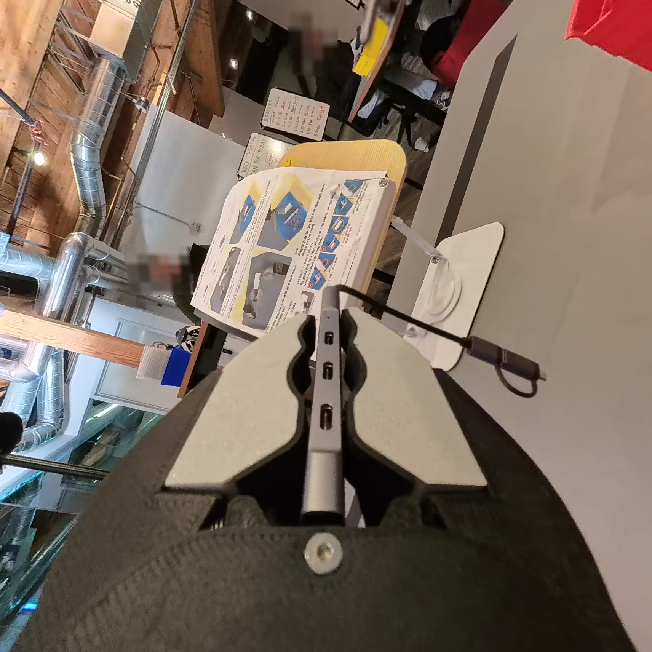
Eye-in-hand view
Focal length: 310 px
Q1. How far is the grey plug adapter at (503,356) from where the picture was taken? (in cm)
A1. 22.0 cm

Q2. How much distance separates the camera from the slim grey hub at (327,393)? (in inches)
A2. 3.2 in

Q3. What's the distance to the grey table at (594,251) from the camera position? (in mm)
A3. 300 mm

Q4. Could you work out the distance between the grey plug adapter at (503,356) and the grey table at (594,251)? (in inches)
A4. 7.1 in

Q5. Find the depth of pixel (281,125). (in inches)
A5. 64.0 in

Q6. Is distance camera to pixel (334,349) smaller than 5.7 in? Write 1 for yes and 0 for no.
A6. 1

